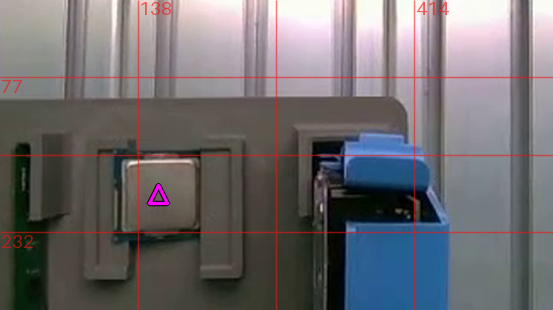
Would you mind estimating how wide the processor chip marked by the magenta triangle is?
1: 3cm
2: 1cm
1

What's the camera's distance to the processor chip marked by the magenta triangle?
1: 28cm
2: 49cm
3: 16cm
1

